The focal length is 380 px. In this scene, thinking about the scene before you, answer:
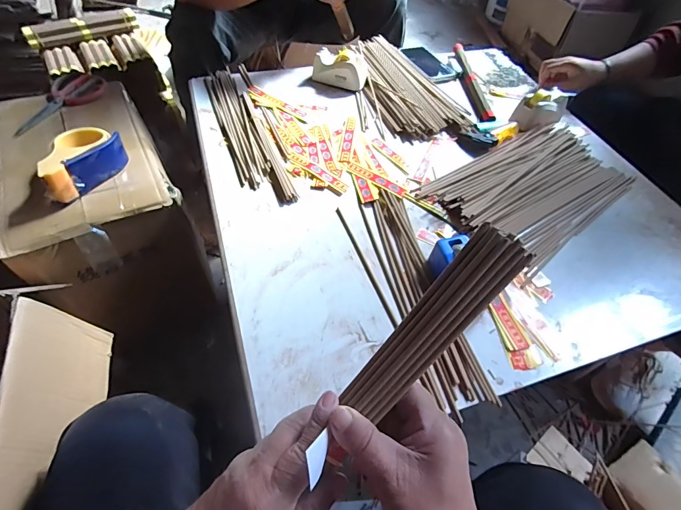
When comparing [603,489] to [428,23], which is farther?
[428,23]

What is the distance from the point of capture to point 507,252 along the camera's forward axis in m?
0.22

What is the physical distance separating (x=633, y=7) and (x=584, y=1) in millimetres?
213

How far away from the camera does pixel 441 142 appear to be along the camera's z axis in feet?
2.45

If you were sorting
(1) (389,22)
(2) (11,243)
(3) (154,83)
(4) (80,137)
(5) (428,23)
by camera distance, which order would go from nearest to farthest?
(2) (11,243), (4) (80,137), (1) (389,22), (3) (154,83), (5) (428,23)

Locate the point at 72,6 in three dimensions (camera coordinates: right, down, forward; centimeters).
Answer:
(-114.9, -106.5, 161.9)

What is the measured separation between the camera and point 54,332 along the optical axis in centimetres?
52.3

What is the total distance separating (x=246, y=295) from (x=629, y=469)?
2.151 feet

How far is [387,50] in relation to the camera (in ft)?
2.96

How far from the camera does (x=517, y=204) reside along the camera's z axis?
626mm

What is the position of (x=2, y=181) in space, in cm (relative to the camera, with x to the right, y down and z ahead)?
(-57.5, -12.5, 64.2)

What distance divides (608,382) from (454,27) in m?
1.98

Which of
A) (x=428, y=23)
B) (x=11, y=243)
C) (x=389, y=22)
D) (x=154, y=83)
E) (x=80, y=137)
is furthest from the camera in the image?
(x=428, y=23)

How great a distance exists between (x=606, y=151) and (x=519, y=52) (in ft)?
4.74

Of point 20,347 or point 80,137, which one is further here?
point 80,137

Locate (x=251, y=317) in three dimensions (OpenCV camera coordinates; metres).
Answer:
(-0.115, 0.081, 0.487)

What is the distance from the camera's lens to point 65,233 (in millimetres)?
601

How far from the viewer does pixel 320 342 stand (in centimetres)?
47.7

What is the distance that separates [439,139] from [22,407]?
76.3 cm

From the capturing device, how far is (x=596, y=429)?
0.85m

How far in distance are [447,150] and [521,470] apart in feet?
1.77

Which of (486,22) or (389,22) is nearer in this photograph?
(389,22)

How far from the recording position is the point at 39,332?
50.0 cm
